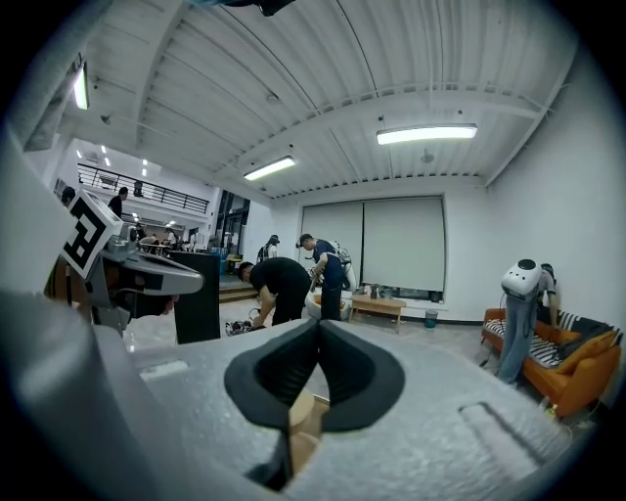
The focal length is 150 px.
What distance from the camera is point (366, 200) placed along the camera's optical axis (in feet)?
11.43

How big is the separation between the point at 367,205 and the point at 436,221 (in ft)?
5.37

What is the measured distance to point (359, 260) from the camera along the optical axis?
3418 mm

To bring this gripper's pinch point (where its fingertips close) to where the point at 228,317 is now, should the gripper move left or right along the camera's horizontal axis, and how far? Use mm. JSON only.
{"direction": "left", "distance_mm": 1586}

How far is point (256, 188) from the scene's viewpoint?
392.5 cm

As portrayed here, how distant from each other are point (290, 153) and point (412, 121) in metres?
2.05

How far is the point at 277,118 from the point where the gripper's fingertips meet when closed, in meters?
2.46

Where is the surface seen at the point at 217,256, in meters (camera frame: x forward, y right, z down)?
(1.207, -0.928, 0.115)

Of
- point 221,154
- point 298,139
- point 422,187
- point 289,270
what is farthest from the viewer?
point 422,187

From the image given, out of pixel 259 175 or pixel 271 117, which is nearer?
pixel 271 117

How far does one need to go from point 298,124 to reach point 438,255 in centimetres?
350.7

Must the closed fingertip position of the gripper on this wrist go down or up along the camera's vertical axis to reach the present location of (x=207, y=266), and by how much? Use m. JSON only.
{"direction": "down", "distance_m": 0.146}

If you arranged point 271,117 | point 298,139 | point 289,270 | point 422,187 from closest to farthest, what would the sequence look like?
point 289,270
point 271,117
point 298,139
point 422,187

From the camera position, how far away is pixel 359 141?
6.652 feet

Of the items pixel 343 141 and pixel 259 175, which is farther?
pixel 259 175

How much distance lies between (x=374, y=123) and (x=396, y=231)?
2.23 m

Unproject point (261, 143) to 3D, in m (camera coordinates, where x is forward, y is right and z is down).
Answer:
(2.134, -0.958, -1.732)

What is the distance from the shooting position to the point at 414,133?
125.6 cm

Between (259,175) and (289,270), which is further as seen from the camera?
(259,175)

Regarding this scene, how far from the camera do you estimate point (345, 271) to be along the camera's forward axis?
211.6cm

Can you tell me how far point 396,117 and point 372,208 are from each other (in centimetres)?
214.4

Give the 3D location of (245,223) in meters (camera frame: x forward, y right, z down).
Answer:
(5.488, -2.858, -0.836)

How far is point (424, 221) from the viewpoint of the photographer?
9.077ft

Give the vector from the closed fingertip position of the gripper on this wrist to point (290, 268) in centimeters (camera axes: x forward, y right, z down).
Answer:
(131.2, -25.5, 18.4)

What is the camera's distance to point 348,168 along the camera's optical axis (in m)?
2.84

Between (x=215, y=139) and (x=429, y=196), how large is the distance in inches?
173.15

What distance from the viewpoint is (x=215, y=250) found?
4738 millimetres
